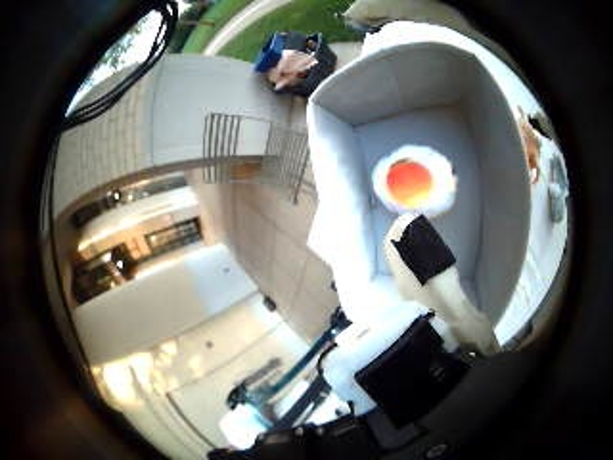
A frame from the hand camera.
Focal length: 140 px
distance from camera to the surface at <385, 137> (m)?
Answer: 0.22
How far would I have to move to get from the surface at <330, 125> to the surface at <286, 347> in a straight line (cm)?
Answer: 337
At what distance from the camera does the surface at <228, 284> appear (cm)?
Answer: 310
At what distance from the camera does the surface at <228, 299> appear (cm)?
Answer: 280
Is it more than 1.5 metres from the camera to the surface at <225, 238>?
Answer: Yes
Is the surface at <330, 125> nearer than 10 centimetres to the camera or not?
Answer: No
